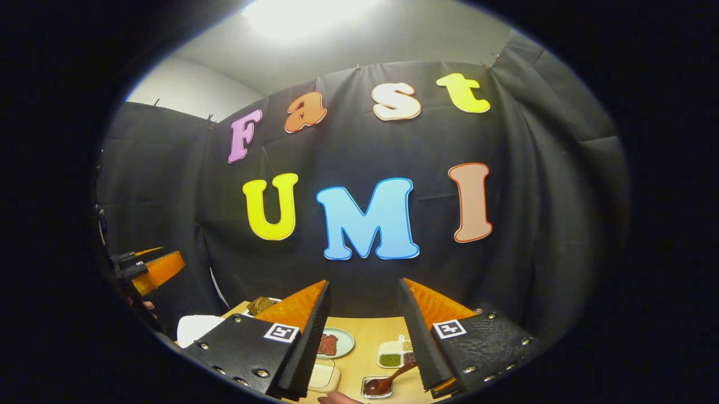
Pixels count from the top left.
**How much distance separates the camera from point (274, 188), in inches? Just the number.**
26.7

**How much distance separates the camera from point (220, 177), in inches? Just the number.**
29.3

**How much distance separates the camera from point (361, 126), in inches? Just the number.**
23.8

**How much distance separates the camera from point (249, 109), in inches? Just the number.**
28.6

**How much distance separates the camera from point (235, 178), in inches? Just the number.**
28.2

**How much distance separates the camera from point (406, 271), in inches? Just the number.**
22.3

